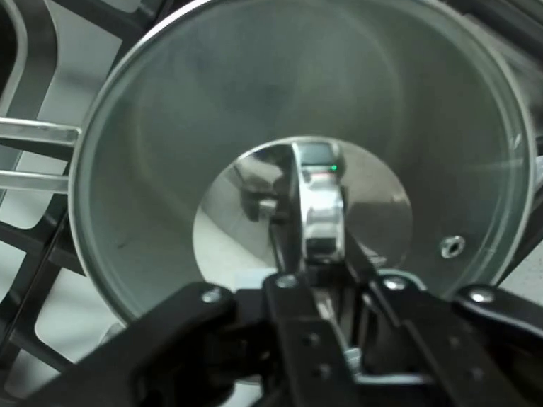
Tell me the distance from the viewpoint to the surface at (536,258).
It's 16.3 inches away.

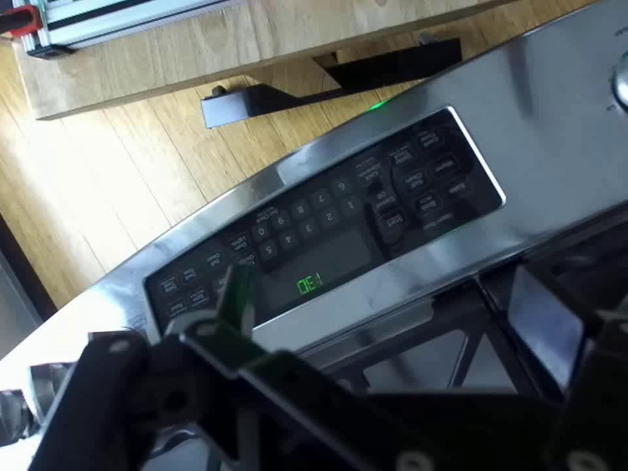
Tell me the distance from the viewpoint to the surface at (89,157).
It's 62.8 inches away.

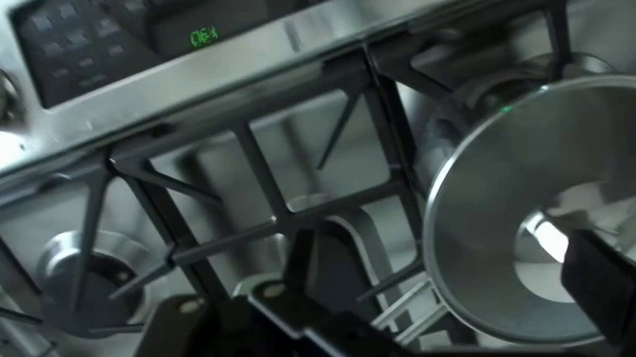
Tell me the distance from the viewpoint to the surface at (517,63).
It's 13.6 inches away.

